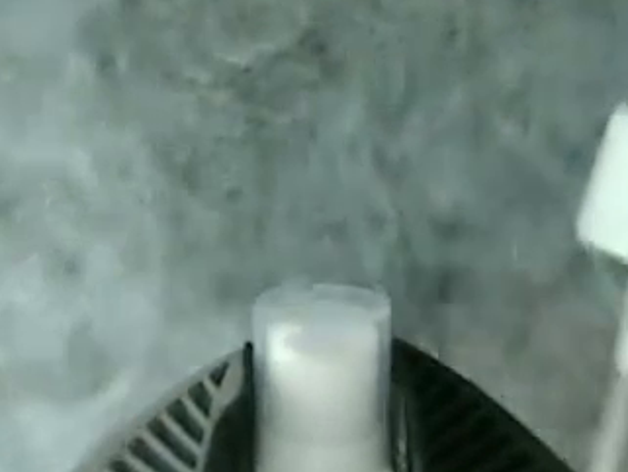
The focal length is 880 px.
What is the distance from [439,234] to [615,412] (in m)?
0.043

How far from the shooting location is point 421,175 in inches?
5.28

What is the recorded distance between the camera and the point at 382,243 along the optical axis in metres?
0.137

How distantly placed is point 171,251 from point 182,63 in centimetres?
2.9

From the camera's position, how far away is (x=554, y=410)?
143 millimetres

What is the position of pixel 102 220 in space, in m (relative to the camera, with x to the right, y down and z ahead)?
(-0.033, -0.002, 0.140)

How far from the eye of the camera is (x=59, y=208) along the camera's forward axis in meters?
0.140

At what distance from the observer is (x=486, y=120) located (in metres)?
0.131

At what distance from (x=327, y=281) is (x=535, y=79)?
44 millimetres

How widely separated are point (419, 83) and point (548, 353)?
0.158 ft

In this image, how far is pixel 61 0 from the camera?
0.131m

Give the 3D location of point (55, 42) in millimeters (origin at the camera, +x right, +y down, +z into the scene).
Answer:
(-37, -28, 133)

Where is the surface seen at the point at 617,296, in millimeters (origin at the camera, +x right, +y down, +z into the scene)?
(48, 10, 137)

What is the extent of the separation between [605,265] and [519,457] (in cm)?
4.4

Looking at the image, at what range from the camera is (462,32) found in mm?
128

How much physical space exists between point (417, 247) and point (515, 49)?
33 mm

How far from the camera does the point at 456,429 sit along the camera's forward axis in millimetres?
111

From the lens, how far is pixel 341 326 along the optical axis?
118 millimetres
